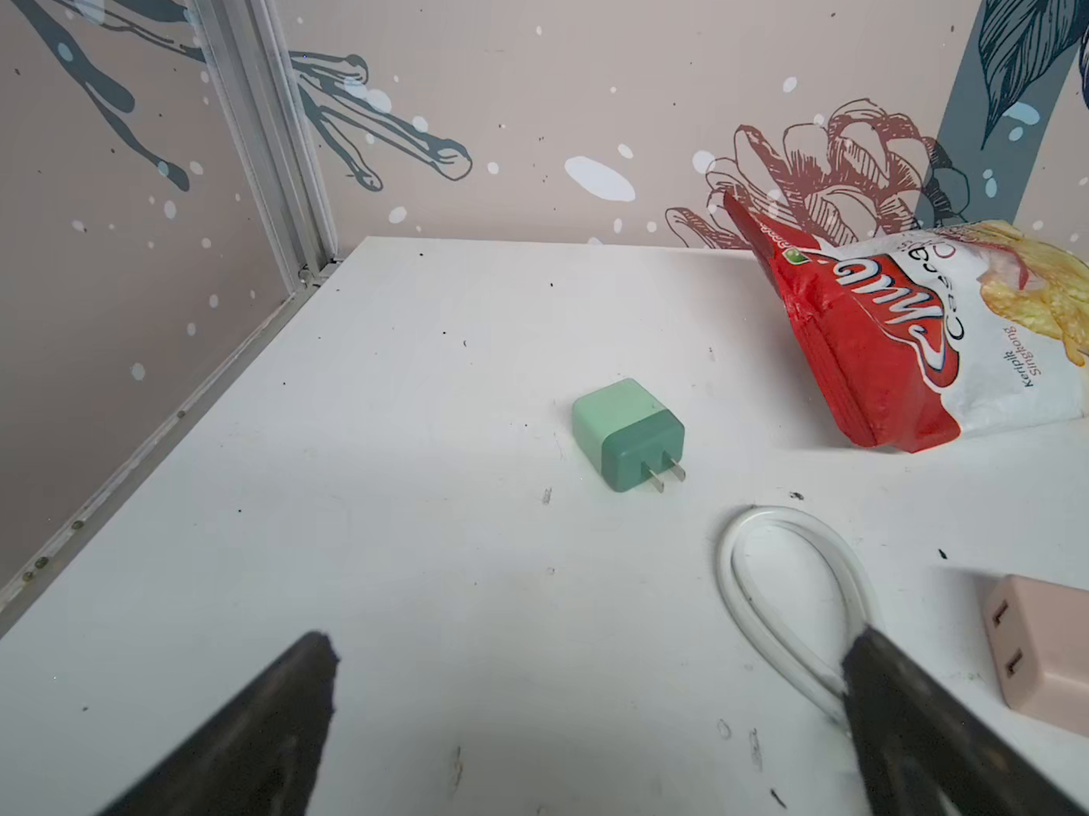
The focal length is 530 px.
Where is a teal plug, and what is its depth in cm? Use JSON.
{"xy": [628, 433], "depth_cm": 25.0}
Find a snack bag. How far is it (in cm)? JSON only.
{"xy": [961, 329], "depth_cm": 30.0}
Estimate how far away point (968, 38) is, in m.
0.398
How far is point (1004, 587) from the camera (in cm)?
19.8
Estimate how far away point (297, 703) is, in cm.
8.3
